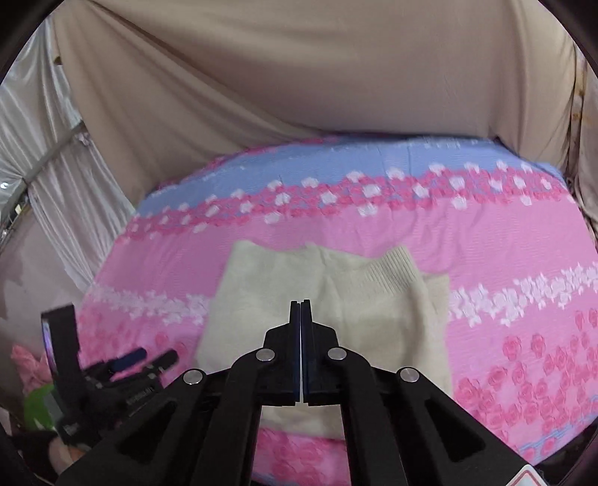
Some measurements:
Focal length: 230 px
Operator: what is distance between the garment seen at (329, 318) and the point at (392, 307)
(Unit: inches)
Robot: 3 in
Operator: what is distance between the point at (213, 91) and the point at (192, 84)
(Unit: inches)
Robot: 3 in
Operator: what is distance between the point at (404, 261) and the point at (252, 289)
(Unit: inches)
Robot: 8 in
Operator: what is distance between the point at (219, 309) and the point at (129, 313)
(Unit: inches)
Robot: 13 in
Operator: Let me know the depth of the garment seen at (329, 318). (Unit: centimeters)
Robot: 29 cm
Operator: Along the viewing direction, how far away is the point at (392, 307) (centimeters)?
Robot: 27 cm
